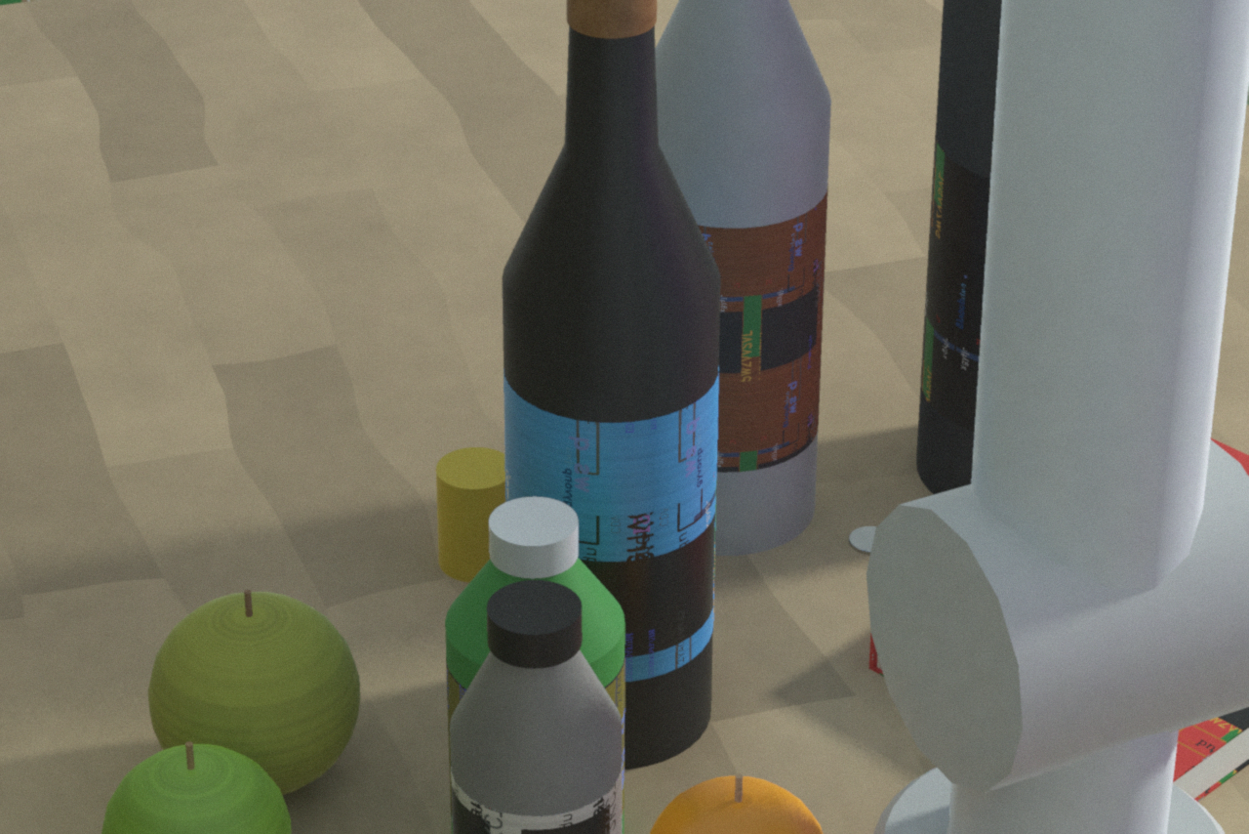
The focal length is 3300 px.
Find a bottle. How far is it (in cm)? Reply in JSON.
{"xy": [536, 725], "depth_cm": 103.6}
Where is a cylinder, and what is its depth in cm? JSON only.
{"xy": [467, 508], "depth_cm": 129.7}
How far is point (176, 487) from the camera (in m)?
1.37
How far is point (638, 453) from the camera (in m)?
1.14
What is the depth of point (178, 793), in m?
1.11
